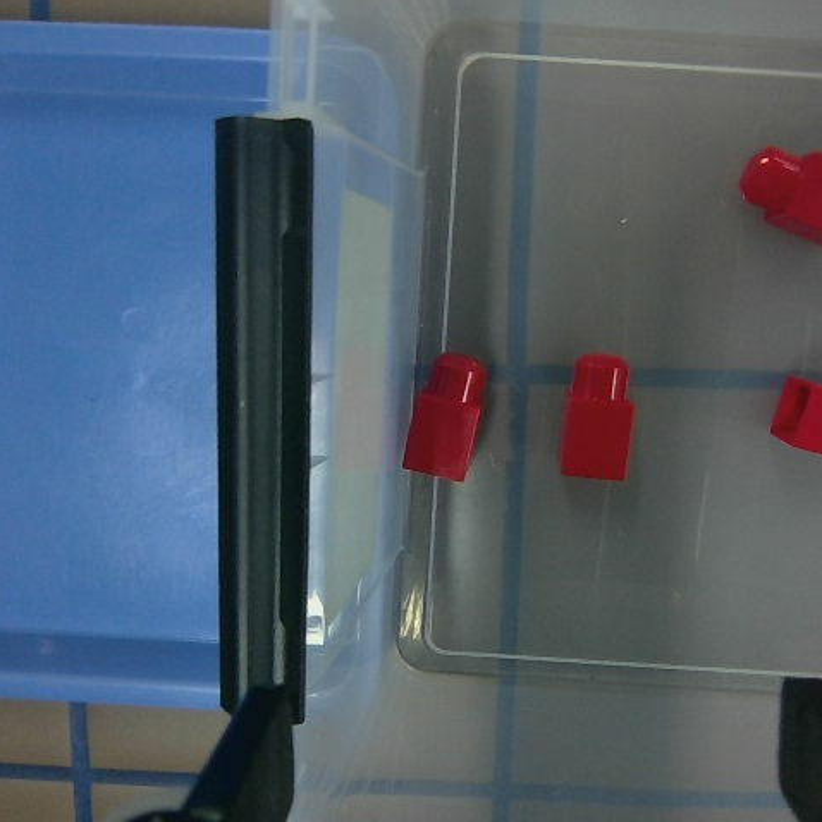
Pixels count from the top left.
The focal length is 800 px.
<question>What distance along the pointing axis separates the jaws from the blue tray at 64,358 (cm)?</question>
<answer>25.3 centimeters</answer>
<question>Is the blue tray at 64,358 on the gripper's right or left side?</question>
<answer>left</answer>
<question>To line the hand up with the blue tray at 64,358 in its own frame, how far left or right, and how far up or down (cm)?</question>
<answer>left: 22.1 centimeters; up: 5.7 centimeters</answer>
